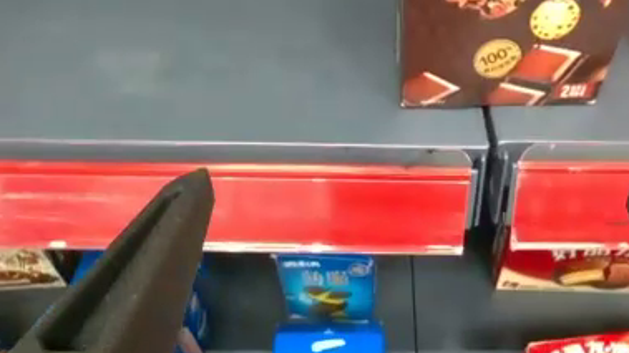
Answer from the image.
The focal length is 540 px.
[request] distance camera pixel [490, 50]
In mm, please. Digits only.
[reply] 204
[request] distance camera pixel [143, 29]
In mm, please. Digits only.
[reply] 291
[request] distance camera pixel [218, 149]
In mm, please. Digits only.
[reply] 228
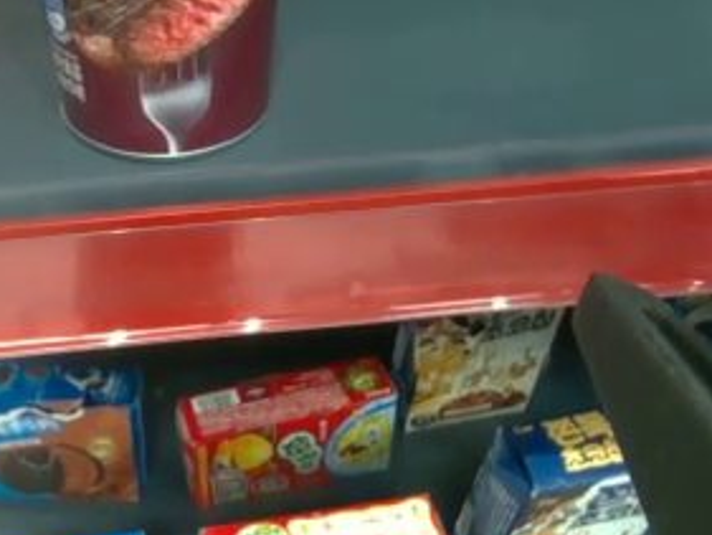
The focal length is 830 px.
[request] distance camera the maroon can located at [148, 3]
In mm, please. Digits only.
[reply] 204
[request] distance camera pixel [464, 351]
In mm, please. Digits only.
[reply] 574
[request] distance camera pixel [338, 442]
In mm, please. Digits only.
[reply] 550
